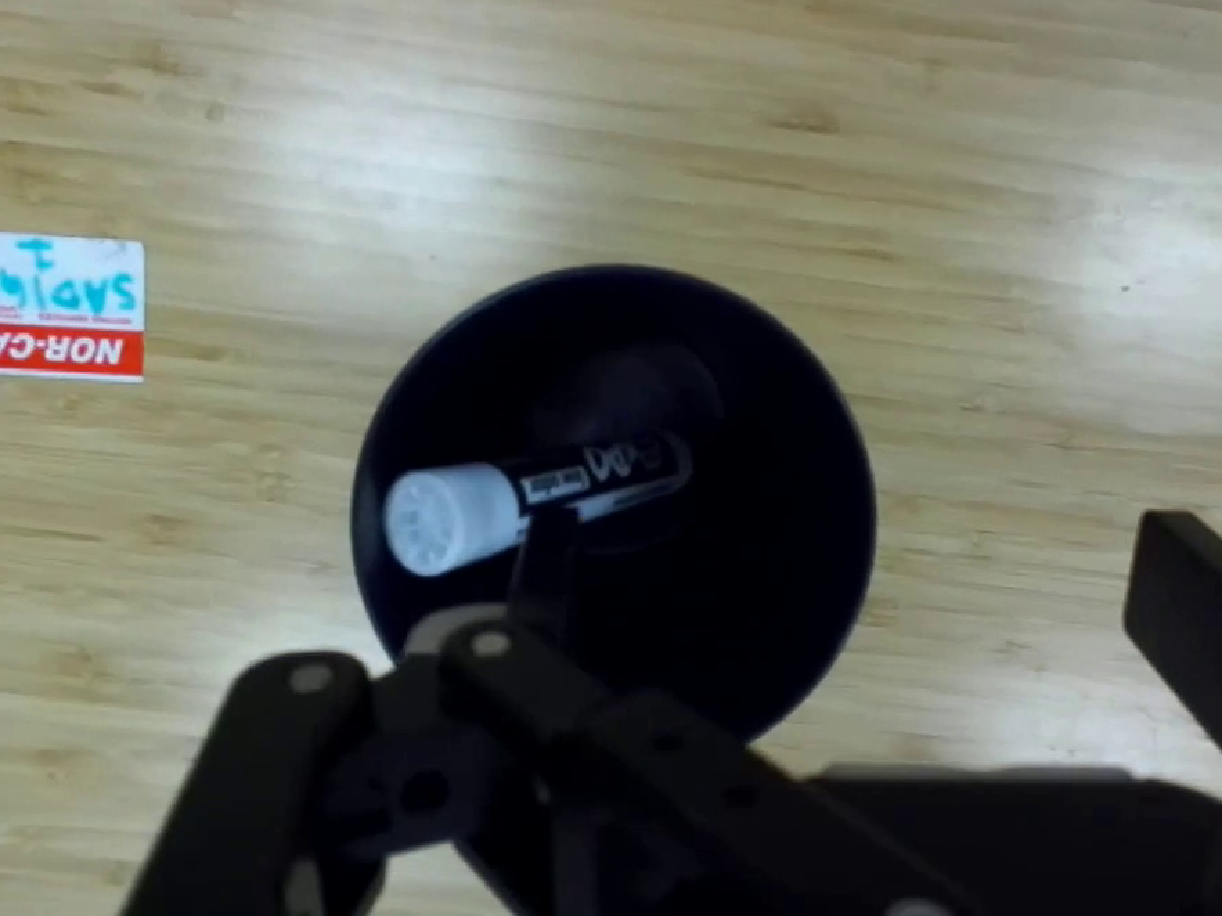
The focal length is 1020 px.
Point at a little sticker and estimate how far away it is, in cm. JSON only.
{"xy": [49, 306], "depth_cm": 27.3}
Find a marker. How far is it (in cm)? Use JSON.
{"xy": [561, 480], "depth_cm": 20.1}
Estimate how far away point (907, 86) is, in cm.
28.0
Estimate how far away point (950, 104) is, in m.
0.28
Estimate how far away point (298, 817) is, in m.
0.09
